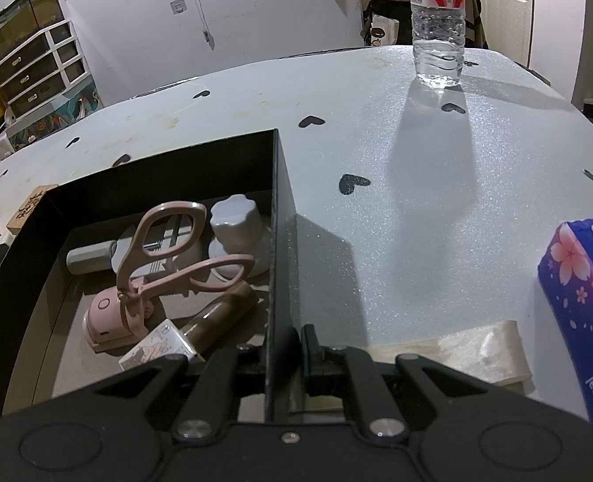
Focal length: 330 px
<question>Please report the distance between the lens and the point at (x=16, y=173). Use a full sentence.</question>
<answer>The range from the camera to the point at (x=16, y=173) is 46.1 centimeters.</answer>
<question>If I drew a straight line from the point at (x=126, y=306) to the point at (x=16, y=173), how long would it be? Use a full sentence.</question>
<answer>The actual distance between the point at (x=126, y=306) and the point at (x=16, y=173) is close to 56.5 centimeters.</answer>
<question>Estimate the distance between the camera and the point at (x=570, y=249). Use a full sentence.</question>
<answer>Measured from the camera, the point at (x=570, y=249) is 12.3 centimeters away.</answer>
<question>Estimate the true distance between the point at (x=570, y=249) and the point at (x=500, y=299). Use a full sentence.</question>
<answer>A straight line from the point at (x=570, y=249) to the point at (x=500, y=299) would be 5.2 centimeters long.</answer>
